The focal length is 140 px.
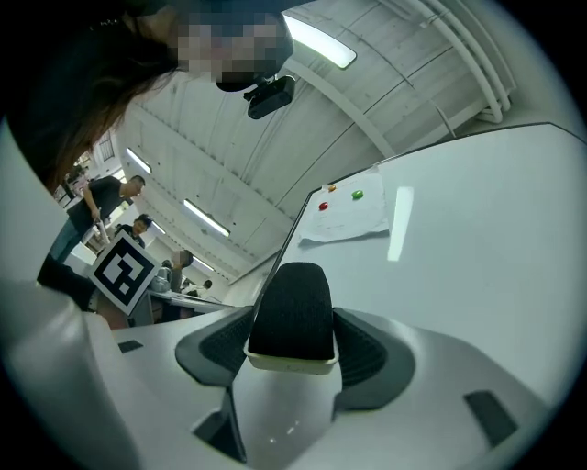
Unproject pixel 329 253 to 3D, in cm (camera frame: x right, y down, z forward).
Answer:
(6.8, 3.0, 25.2)

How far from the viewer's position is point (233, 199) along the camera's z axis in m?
2.465

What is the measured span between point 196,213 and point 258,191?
1508mm

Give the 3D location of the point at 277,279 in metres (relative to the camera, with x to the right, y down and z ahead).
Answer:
(-0.014, 0.036, 0.117)

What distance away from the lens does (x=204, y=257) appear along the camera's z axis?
4937 mm

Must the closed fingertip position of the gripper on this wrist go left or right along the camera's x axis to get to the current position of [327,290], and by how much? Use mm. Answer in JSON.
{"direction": "right", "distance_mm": 36}

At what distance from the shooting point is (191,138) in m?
1.730

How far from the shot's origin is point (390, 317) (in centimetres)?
12.0

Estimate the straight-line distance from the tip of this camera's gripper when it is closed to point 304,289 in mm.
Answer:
19

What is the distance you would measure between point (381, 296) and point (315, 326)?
0.105m

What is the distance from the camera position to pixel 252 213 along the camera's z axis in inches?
101.76

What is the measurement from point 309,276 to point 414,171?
1.230 feet

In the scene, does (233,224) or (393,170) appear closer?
(393,170)

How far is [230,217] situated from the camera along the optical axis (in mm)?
2877

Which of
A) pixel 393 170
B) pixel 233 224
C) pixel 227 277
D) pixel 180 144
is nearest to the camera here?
pixel 393 170

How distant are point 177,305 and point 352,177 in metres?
0.551

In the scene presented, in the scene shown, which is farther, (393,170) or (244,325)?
(393,170)

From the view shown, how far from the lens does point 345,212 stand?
1.031 feet

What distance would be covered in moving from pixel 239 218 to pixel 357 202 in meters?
2.840

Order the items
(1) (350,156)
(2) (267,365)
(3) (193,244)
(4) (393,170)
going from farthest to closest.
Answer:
(3) (193,244)
(1) (350,156)
(4) (393,170)
(2) (267,365)

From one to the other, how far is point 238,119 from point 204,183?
1.479 meters

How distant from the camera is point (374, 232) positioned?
0.218 metres

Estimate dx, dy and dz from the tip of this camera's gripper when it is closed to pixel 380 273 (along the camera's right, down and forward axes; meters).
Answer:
(0.123, -0.006, 0.058)

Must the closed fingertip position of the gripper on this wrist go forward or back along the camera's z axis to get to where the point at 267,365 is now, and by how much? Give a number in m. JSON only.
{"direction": "back", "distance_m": 0.031}

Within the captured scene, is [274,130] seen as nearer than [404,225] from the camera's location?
No

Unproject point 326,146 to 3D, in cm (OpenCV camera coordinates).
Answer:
(37.4, -104.8, 139.7)

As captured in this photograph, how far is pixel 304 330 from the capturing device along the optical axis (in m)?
0.085
